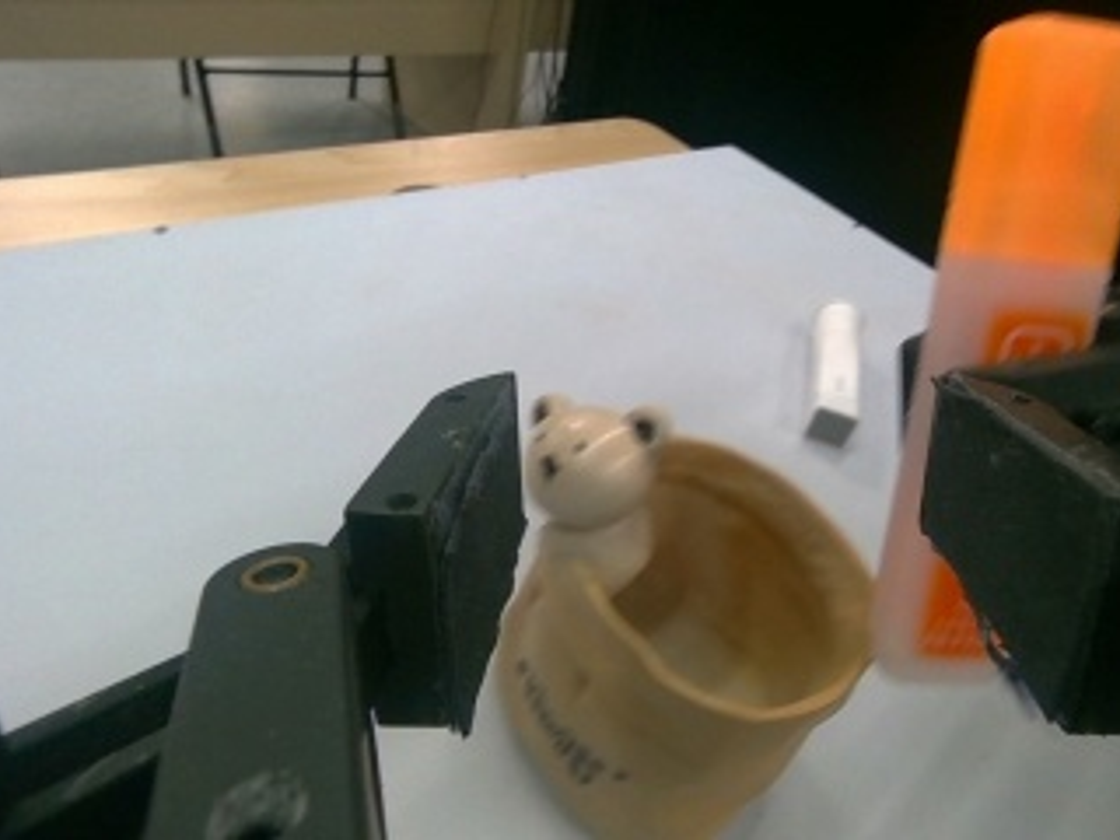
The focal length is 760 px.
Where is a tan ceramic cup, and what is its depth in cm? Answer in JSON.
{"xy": [670, 680], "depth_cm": 14.4}
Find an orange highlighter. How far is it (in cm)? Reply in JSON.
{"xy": [1065, 78], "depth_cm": 11.6}
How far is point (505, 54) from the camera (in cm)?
164.9
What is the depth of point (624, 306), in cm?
38.2
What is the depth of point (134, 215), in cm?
37.5
